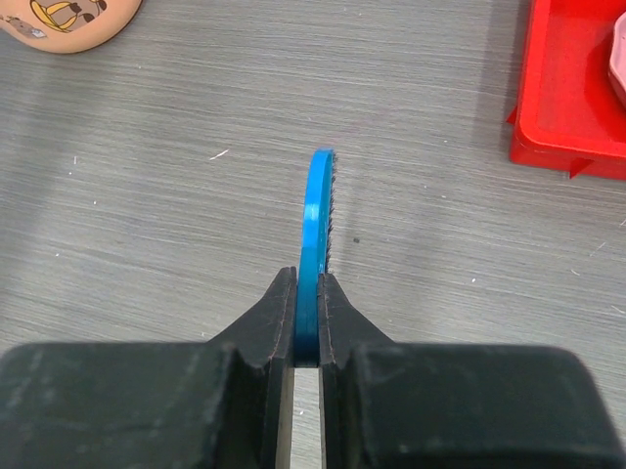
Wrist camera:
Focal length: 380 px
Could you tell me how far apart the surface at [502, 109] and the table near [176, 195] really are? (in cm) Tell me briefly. The 3D distance between the surface at [502, 109] and the table near [176, 195] comes to 37.5 cm.
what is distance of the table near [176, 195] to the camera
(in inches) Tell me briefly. Along the camera's viewing axis, the table near [176, 195] is 17.3 in out.
